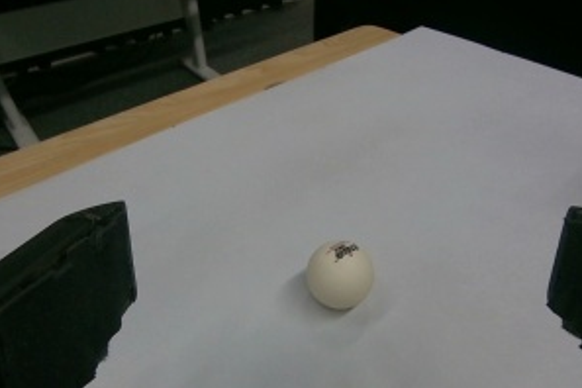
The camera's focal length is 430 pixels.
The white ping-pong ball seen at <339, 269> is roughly 4 centimeters across.
